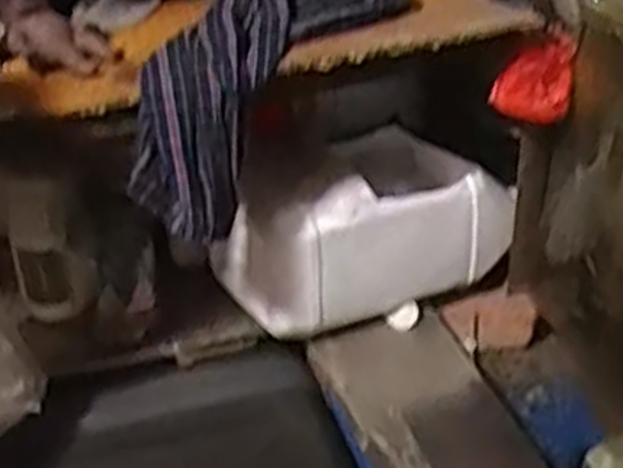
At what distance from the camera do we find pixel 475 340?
971 millimetres

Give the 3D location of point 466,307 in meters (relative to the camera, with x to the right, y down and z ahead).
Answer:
(0.154, 0.073, 0.981)

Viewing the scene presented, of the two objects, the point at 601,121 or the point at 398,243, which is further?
the point at 398,243

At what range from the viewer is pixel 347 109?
3.439ft

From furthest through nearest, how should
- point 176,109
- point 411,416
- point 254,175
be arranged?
point 254,175, point 411,416, point 176,109

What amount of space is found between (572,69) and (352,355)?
314 millimetres

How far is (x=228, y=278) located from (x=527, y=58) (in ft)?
1.15

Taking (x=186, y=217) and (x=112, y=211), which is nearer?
(x=186, y=217)

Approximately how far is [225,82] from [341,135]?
32.9 centimetres

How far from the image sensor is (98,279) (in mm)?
918

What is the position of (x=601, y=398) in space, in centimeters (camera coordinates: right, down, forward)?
(27.6, 15.7, 94.5)

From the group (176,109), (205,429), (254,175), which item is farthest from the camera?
(254,175)

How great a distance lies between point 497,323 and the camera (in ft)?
3.21

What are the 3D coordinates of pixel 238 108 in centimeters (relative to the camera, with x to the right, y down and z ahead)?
(-5.6, -9.6, 74.8)

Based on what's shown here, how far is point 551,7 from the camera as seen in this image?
31.11 inches

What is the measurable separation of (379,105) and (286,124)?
117 mm

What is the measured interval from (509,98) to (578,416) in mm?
298

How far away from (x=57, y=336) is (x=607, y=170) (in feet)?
1.77

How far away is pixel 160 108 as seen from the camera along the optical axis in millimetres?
724

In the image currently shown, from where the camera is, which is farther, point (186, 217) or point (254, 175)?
point (254, 175)

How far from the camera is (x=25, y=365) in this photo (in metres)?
0.80

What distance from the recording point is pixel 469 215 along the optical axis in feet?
3.02

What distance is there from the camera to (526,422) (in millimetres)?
917
